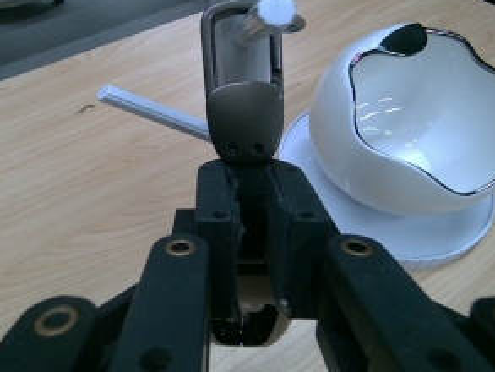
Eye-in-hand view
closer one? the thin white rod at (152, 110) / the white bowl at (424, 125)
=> The thin white rod
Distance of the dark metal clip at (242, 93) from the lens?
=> 0.107 meters
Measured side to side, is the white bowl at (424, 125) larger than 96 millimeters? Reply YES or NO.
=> YES
